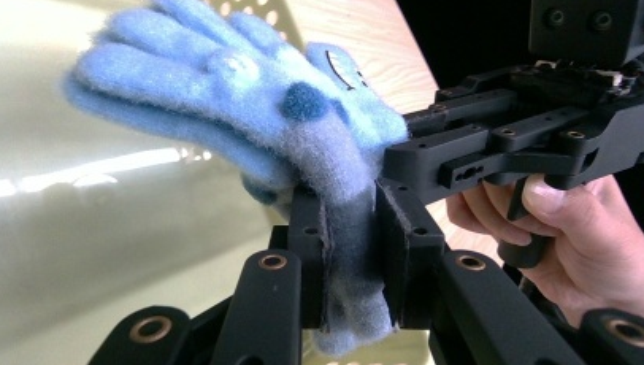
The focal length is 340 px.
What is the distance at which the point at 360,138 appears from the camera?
0.353 ft

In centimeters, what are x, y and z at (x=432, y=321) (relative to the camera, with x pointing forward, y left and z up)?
(6.6, -2.1, -2.7)

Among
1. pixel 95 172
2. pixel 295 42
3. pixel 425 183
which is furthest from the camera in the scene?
pixel 295 42

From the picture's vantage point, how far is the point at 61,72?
0.174m

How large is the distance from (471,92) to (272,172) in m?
0.133

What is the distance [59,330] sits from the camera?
139 mm

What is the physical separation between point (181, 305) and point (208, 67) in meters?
0.141

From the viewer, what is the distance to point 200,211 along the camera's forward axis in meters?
0.204

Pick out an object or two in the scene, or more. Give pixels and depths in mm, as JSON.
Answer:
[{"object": "fuzzy blue glove", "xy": [246, 97], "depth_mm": 82}]

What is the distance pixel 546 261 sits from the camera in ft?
0.680

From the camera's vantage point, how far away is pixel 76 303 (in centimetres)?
14.6

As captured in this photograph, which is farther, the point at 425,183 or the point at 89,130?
the point at 89,130

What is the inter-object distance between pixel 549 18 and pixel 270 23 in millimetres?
148

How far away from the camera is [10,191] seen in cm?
14.3

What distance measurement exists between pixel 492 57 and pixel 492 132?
647 millimetres

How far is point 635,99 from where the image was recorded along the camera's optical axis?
138 millimetres

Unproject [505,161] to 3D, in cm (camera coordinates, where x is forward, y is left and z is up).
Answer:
(12.8, -6.8, 0.8)

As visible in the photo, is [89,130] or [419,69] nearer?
[89,130]
